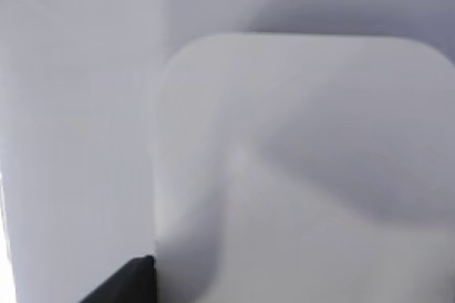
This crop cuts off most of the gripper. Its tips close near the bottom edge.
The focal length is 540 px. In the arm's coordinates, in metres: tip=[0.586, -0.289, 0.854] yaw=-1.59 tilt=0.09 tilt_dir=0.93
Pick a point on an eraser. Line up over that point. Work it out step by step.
Eraser: pixel (312, 208)
Where the gripper would land: (298, 288)
Error right in the picture ≈ 0.004 m
Error up in the picture ≈ 0.024 m
Picture right, in the arm's axes = (cos(yaw), sin(yaw)) = (cos(-1.59), sin(-1.59)) = (-0.019, -1.000)
Picture up, in the arm's axes = (-sin(yaw), cos(yaw)) = (1.000, -0.019)
Move = error right · picture right + error up · picture up = 0.004 · (-0.019, -1.000) + 0.024 · (1.000, -0.019) = (0.024, -0.004) m
Goal = tip + move = (0.586, -0.289) + (0.024, -0.004) = (0.610, -0.293) m
Distance to move = √(0.024² + (-0.004)²) = 0.024 m
Already lined up (within 0.02 m)? 0.024 ≥ 0.02, so no
